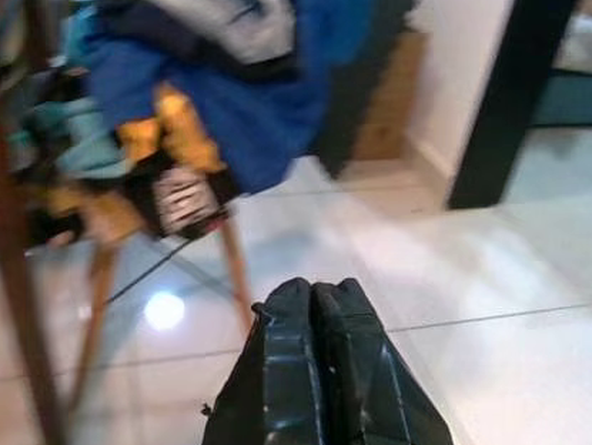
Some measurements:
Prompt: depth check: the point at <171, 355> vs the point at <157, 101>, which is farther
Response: point at <171, 355>

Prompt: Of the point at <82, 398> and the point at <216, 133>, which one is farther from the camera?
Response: point at <82, 398>

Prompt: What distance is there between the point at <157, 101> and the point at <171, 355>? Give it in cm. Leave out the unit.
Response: 63.7

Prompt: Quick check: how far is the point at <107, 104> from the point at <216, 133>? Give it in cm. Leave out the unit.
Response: 13.5

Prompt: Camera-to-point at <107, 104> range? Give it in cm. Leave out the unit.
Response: 68.8

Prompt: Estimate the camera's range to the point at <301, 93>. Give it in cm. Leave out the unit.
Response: 72.3

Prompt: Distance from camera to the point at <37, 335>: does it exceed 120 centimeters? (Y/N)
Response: N

